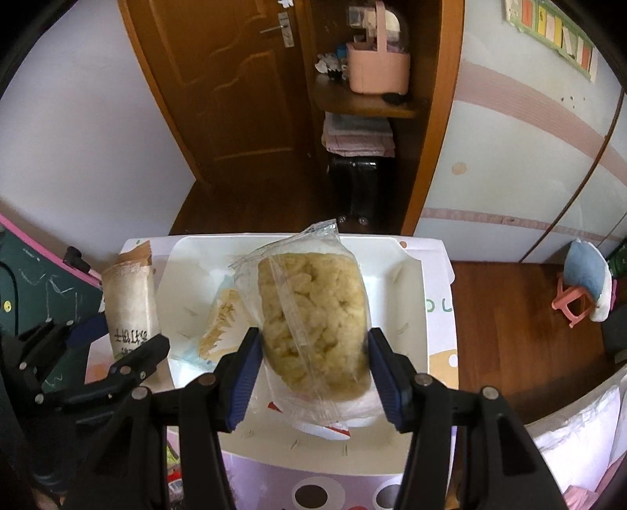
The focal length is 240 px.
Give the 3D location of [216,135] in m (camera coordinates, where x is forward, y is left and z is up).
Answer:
(1.169, 0.580, 0.797)

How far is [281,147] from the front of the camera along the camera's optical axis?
1.260 metres

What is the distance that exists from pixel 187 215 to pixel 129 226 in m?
0.472

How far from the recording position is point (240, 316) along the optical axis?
291 mm

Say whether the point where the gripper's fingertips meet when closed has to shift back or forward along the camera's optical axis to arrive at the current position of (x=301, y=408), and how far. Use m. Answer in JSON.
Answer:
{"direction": "back", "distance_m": 0.020}

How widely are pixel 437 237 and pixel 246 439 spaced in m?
0.956

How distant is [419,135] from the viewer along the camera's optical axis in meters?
0.534

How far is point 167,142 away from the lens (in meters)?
1.085

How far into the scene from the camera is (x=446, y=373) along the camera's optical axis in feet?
0.837

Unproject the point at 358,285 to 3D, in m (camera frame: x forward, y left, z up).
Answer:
(0.117, -0.022, -0.007)

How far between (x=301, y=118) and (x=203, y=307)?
1.151 meters

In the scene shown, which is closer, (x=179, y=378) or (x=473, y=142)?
(x=179, y=378)

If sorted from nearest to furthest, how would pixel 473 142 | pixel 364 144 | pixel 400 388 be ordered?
pixel 400 388 → pixel 473 142 → pixel 364 144

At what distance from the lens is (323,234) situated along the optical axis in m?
0.129

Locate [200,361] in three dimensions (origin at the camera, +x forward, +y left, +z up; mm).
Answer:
(271, 148, -119)

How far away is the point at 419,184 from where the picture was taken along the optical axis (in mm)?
649

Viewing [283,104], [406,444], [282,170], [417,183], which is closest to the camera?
[406,444]

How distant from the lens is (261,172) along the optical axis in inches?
55.96

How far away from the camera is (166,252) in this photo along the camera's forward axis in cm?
40.0

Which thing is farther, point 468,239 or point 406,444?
point 468,239

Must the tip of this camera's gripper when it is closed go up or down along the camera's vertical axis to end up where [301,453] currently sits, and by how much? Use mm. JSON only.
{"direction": "down", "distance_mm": 149}

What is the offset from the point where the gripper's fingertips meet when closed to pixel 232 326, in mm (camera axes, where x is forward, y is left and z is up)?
(153, 103, -34)

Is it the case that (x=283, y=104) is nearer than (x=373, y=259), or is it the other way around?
(x=373, y=259)

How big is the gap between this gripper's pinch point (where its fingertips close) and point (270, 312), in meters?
0.031

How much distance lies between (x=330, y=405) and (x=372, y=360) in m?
0.031

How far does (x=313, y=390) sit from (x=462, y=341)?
1036 millimetres

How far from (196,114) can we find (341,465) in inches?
60.47
